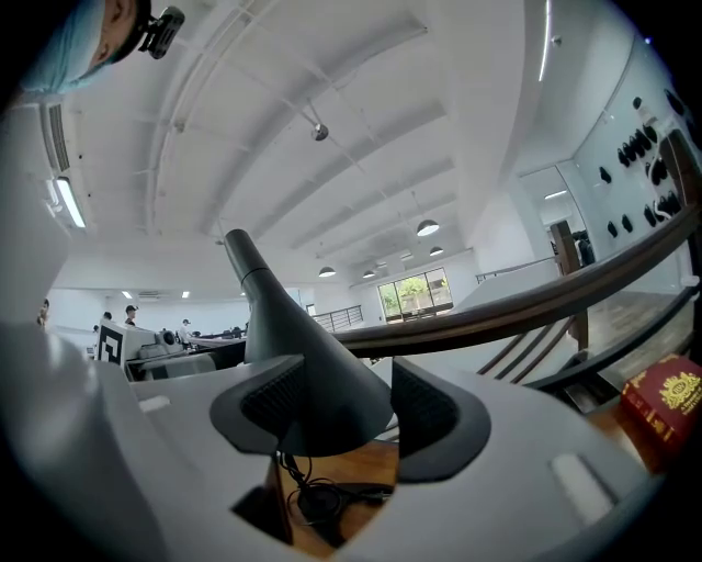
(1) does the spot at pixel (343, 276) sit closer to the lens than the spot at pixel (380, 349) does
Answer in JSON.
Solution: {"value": false}
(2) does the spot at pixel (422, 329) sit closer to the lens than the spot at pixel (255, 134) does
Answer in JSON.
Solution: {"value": true}
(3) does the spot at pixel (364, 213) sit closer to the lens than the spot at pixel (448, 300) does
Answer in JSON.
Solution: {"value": true}
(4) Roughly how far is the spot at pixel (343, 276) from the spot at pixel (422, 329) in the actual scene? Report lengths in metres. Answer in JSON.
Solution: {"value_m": 7.10}
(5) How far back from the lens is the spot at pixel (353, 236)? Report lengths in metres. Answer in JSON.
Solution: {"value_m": 6.09}
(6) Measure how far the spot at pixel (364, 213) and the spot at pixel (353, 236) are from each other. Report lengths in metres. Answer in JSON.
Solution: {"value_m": 1.45}
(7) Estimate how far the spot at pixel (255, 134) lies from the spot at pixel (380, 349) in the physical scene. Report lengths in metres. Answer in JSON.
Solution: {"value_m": 3.12}
